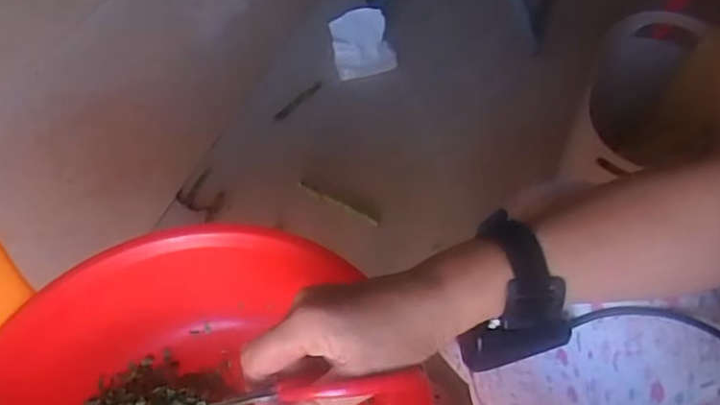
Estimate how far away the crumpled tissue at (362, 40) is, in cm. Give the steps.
Edge pixels: (353, 9), (371, 77)
True size ≈ 17.8 cm
Size in the image = √((371 - 353)² + (77 - 9)²) = 70 px
Focal length ≈ 620 px
Depth = focal length × true size / size in the image = 620 × 17.8 / 70 = 157.7 cm
